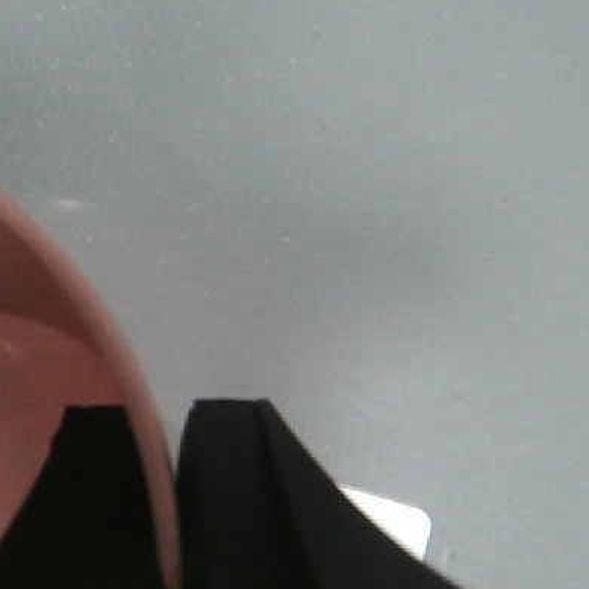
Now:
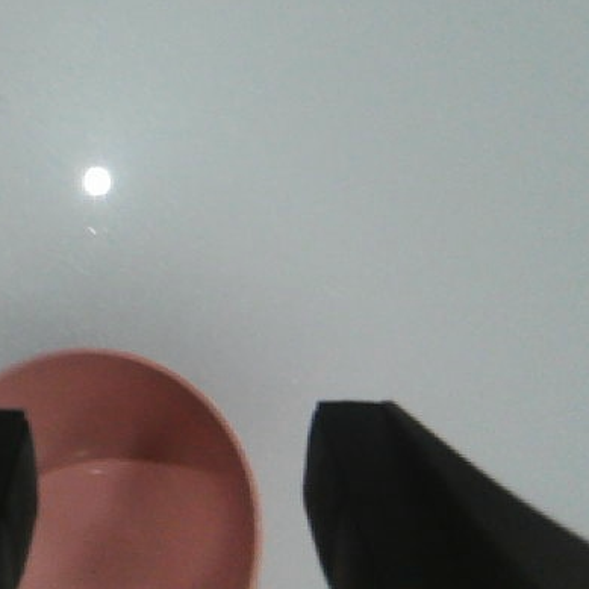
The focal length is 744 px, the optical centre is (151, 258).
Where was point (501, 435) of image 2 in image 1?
out of view
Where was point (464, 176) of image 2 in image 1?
out of view
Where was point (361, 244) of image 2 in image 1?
out of view
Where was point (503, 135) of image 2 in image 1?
out of view
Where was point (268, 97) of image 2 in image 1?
out of view
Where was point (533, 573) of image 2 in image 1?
on the gripper
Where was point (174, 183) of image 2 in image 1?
out of view
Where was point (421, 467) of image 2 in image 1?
on the gripper
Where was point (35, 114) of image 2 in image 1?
out of view
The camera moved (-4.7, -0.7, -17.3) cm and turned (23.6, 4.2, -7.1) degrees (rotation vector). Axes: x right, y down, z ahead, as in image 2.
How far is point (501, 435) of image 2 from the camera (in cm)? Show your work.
Same point in image 1: out of view, so can't triangulate
Depth ≈ 35.3 cm
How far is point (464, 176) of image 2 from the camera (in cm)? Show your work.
Same point in image 1: out of view, so can't triangulate
Depth ≈ 41.2 cm
